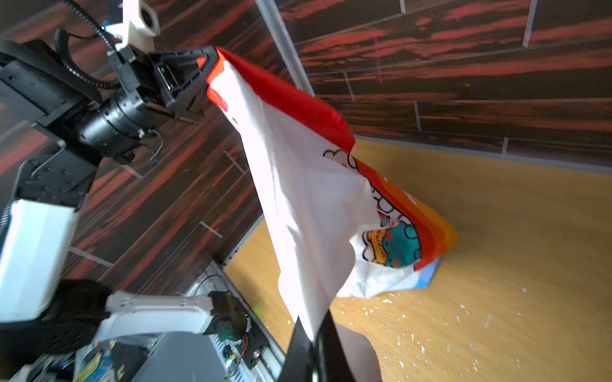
Not the pixel distance, the real one: how far is the spot at pixel 484,86 from the spot at pixel 151,349 in mm?
about 1198mm

The spot at pixel 151,349 is less than 400mm from camera, true? (yes/no)
no

What distance is the spot at pixel 172,61 from the camera at in mm?
about 272mm

Looking at this photo, is the spot at pixel 529,247 farther from the camera than the spot at pixel 120,249? (yes/no)
no

